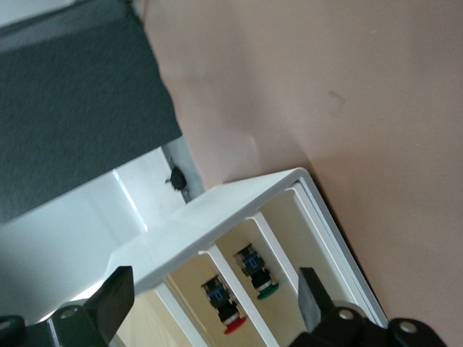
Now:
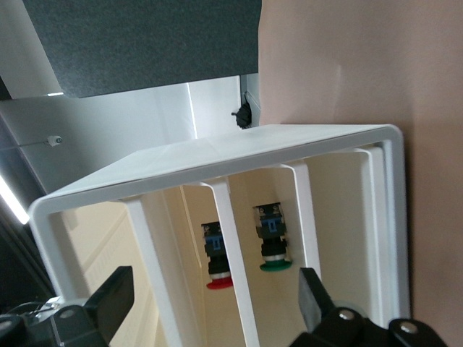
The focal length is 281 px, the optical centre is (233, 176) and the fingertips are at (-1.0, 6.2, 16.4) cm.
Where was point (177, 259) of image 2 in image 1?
[197, 319]
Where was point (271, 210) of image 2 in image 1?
[248, 252]
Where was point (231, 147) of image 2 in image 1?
[204, 218]
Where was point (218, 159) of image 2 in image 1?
[205, 231]
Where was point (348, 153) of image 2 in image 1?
[282, 194]
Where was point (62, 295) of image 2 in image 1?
out of view
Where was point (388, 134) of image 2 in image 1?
[300, 173]
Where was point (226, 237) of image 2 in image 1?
[230, 282]
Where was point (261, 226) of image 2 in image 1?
[245, 267]
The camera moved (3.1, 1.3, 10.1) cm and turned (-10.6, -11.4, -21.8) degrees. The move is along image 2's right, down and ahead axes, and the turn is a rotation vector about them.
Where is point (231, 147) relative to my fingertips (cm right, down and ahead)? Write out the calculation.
Match in image 1: (204, 218)
Lens distortion: small
With the camera's turn undone = (204, 218) rotated by (10.6, 11.4, 21.8) degrees = (255, 164)
Disparity in x = 255 - 231 = 24 px
Pixels from centre = 255 - 233 = 22 px
Depth = (focal length * move right - pixels from centre * move ahead) / disparity = (281 * 3.1 - 22 * 10.1) / 24 = (871.1 - 222.2) / 24 = 648.9 / 24 = 27.0 cm
Right of the camera = (x - centre x) * depth / focal length = (231 - 233) * 27.0 / 281 = -0.2 cm
Down from the camera = (y - centre y) * depth / focal length = (147 - 176) * 27.0 / 281 = -2.8 cm
Offset = (right, down, depth) - fingertips = (-0.2, -2.8, 27.0) - (-1.0, 6.2, 16.4) = (0.8, -9.0, 10.6) cm
Between the fingers? no
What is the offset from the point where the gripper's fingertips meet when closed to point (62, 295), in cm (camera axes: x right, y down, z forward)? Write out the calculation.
Match in image 1: out of view, so can't triangulate
Depth ≈ 21.1 cm
Right of the camera ≈ -13.0 cm
Down from the camera ≈ 9.0 cm
Offset = (right, down, depth) - fingertips = (-13.0, 9.0, 21.1) - (-1.0, 6.2, 16.4) = (-12.0, 2.8, 4.7) cm
Between the fingers? no
